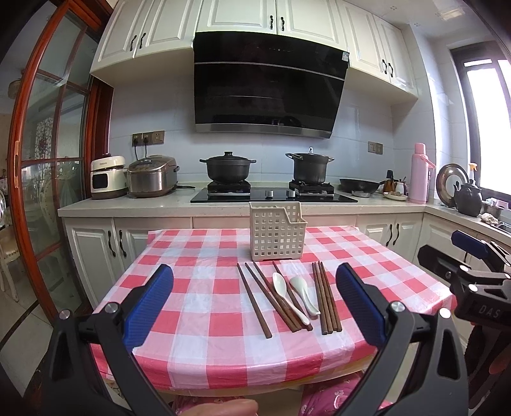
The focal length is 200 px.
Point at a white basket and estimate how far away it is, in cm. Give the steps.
Location: (277, 226)
Edges: (250, 231), (305, 231)
Size in pixels = 305 - 250 = 55 px
Real size ≈ 14.5 cm
Depth = focal length · real size / size in pixels = 200 · 14.5 / 55 = 52.7 cm
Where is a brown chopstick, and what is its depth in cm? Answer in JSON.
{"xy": [275, 305], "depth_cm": 33.9}
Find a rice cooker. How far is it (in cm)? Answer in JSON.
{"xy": [109, 182], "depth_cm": 86.6}
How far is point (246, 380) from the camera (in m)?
0.203
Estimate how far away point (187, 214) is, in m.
0.737
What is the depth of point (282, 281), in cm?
40.3
